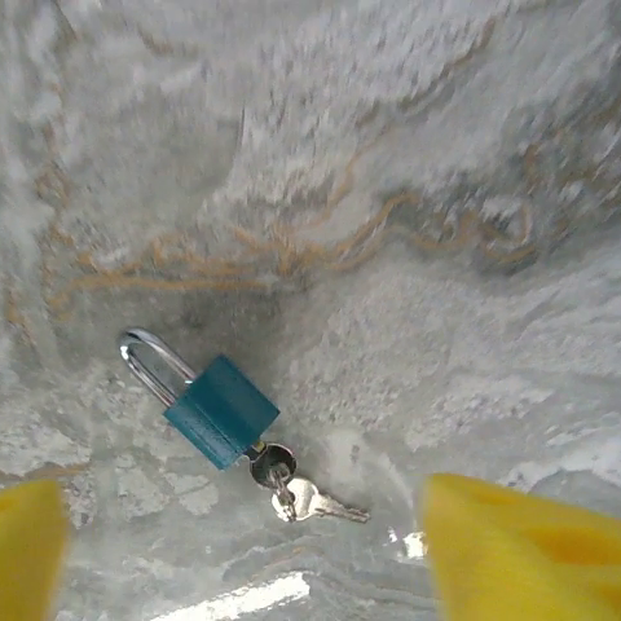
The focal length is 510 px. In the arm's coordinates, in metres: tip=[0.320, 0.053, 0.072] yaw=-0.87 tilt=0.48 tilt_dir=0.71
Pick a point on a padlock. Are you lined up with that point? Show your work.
Padlock: pixel (220, 412)
Where the gripper would land: (244, 446)
Offset right in the picture ≈ -0.006 m
Offset up in the picture ≈ 0.009 m
Picture right, in the arm's axes = (cos(yaw), sin(yaw)) = (cos(-0.87), sin(-0.87)) = (0.645, -0.764)
Picture up, in the arm's axes = (-sin(yaw), cos(yaw)) = (0.764, 0.645)
Move = offset right × picture right + offset up × picture up = -0.006 × (0.645, -0.764) + 0.009 × (0.764, 0.645) = (0.003, 0.010) m
Target = tip + move = (0.320, 0.053) + (0.003, 0.010) = (0.323, 0.063) m
Length of the move = √(0.003² + 0.010²) = 0.010 m
Lined up (within 0.02 m)? 0.010 < 0.02, so yes
